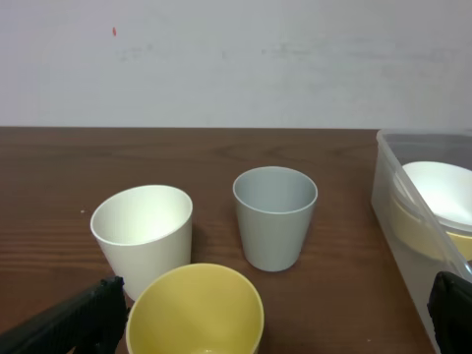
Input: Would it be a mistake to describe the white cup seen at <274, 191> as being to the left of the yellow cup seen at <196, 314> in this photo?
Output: yes
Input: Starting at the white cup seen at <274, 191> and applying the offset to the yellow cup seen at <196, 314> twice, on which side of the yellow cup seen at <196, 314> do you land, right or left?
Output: left
